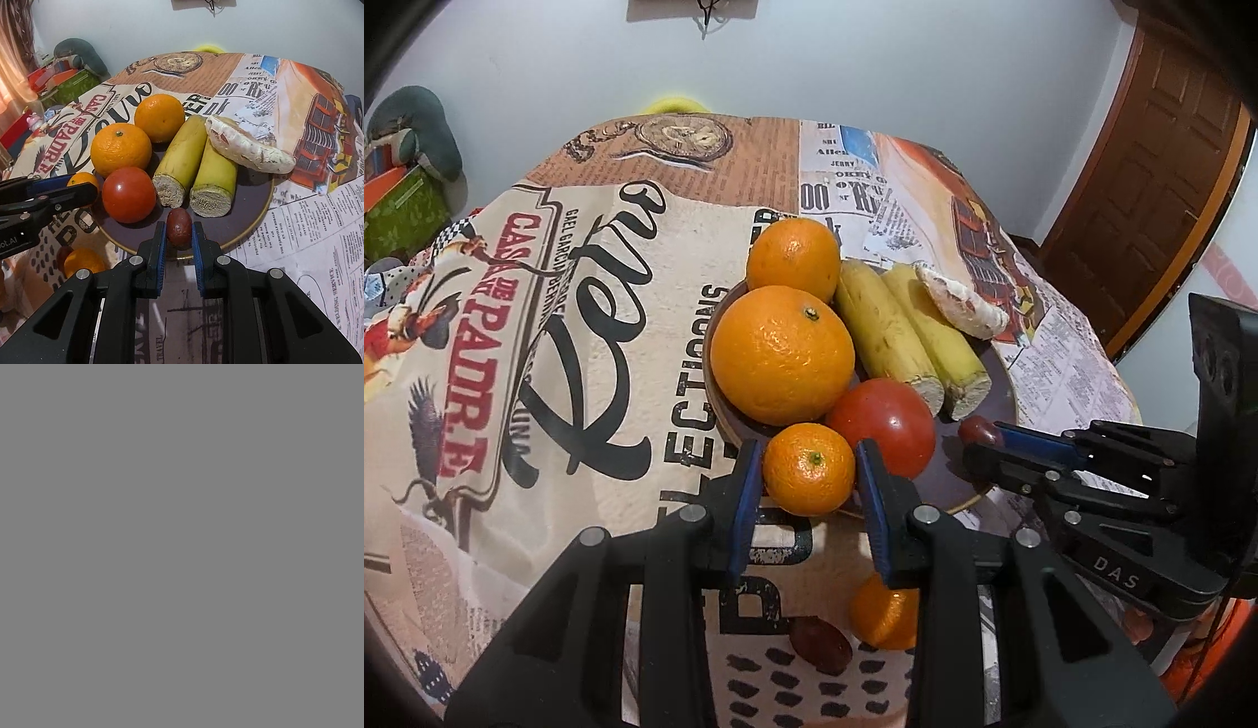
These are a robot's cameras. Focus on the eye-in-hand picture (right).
Q: Please report the distance between the lens and the date seen at (821,644).
1: 5 centimetres
2: 10 centimetres
A: 2
Q: Let me know the depth of the tomato seen at (882,425).
1: 76 centimetres
2: 13 centimetres
3: 43 centimetres
4: 24 centimetres
A: 2
Q: If you measured straight from the tomato seen at (882,425) to the date seen at (821,644) with a ruler, what would you get?
1: 20 centimetres
2: 9 centimetres
A: 2
